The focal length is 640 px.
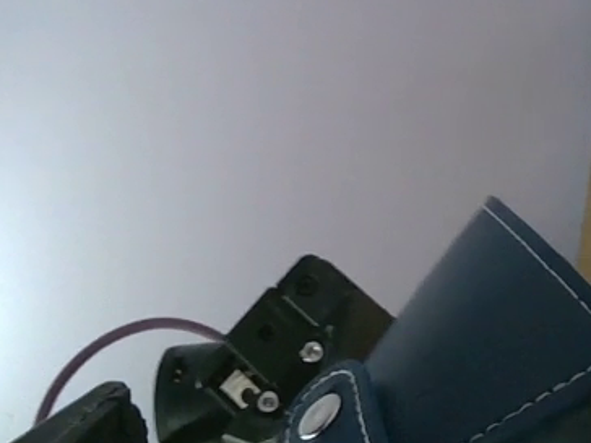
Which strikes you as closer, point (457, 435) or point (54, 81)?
point (457, 435)

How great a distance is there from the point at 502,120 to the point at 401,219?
16.1cm

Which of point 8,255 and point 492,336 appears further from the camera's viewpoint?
point 8,255

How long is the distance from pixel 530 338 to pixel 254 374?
14.5 cm

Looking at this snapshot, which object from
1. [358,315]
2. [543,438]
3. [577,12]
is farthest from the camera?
[577,12]

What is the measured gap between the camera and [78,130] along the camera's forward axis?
2.273 ft

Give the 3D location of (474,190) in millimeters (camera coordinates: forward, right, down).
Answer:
(713, 206, -35)

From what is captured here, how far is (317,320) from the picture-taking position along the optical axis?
0.222m

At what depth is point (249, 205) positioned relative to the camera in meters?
0.712

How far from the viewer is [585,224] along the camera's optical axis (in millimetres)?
662

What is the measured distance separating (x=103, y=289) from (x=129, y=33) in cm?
27.7

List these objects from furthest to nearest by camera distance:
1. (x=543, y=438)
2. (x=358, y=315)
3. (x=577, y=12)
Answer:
(x=577, y=12)
(x=358, y=315)
(x=543, y=438)

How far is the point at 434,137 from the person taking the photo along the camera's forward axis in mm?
702

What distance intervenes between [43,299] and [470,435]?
2.282 feet

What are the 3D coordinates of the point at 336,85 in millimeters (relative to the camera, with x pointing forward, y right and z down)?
(691, 46, -150)

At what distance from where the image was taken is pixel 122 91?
2.254 ft

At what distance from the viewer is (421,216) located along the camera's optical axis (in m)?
0.719

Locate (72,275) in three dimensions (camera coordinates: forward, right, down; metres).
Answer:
(0.720, -0.240, 0.057)

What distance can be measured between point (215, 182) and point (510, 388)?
2.048 ft

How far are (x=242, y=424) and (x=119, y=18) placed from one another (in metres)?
0.567

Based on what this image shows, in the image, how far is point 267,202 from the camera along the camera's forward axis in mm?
712

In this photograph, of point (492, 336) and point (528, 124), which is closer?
point (492, 336)

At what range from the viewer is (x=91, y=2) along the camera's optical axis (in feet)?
2.200
